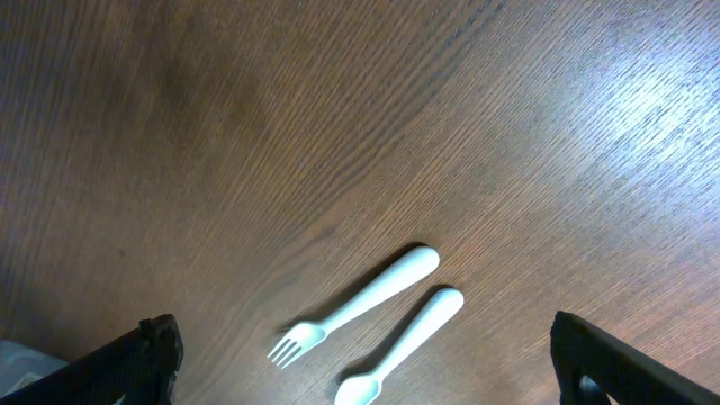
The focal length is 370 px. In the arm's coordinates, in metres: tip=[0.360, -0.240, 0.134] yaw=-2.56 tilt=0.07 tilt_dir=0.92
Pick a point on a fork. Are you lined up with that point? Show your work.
Fork: pixel (354, 306)
Where the gripper would land: (372, 157)
Error right in the picture ≈ -0.010 m
Error up in the picture ≈ -0.110 m
Picture right, in the arm's axes = (cos(yaw), sin(yaw)) = (cos(-2.56), sin(-2.56)) = (-0.836, -0.549)
Picture up, in the arm's axes = (-sin(yaw), cos(yaw)) = (0.549, -0.836)
Move = error right * picture right + error up * picture up = -0.010 * (-0.836, -0.549) + (-0.110) * (0.549, -0.836) = (-0.052, 0.097) m
New position = tip + move = (0.360, -0.240) + (-0.052, 0.097) = (0.308, -0.143) m
Length of the move = sqrt((-0.052)^2 + 0.097^2) = 0.110 m
Lined up (within 0.02 m)? 0.110 >= 0.02, so no
